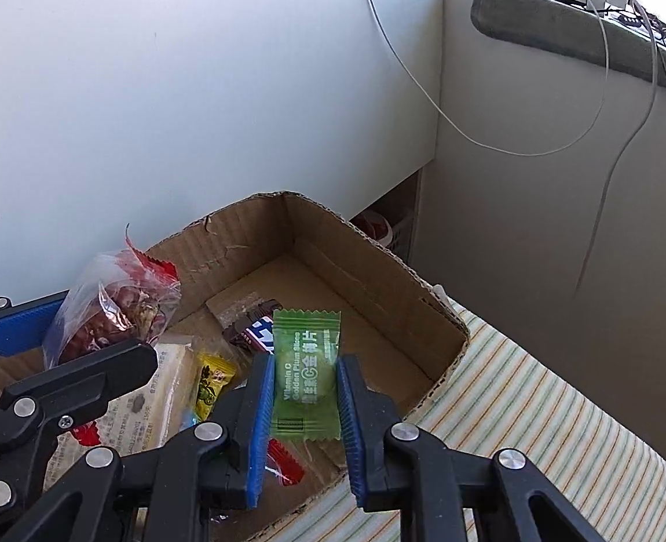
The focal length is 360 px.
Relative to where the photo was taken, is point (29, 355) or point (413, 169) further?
point (413, 169)

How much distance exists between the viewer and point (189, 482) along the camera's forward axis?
2.31 inches

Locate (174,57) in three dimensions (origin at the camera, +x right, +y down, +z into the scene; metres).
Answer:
(-0.115, -0.161, 0.213)

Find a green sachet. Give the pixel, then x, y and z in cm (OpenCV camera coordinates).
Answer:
(306,371), at (-0.9, 3.4, 11.7)

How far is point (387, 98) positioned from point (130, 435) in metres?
0.446

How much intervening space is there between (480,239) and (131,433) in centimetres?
60.6

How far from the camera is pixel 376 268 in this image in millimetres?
204

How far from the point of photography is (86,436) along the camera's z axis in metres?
0.102

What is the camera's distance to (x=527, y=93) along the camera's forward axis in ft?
1.283

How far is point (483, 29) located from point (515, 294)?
1.470ft

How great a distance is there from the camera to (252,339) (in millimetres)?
203

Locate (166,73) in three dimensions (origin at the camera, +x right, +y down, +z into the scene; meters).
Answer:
(-0.121, -0.149, 0.217)

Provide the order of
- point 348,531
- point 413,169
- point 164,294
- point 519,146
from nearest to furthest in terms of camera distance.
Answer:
point 164,294, point 348,531, point 519,146, point 413,169

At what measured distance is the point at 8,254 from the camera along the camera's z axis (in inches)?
7.21

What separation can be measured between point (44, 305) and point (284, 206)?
173 millimetres

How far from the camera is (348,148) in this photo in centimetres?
42.0

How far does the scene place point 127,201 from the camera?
0.249 meters

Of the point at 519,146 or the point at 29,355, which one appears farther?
the point at 519,146
